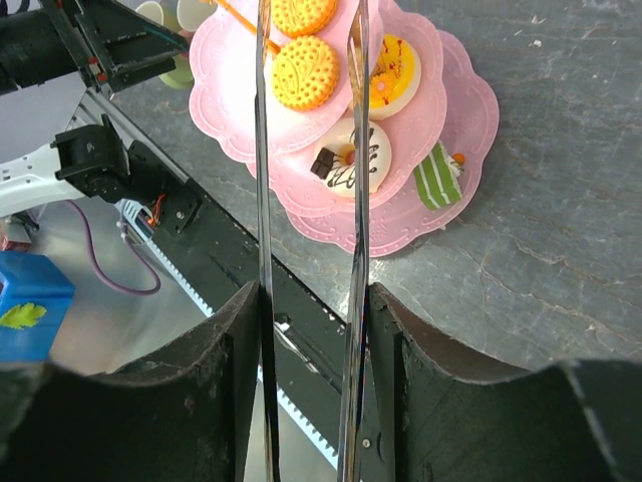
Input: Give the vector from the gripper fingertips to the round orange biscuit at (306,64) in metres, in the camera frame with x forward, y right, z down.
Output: 0.100, -0.006, -0.131
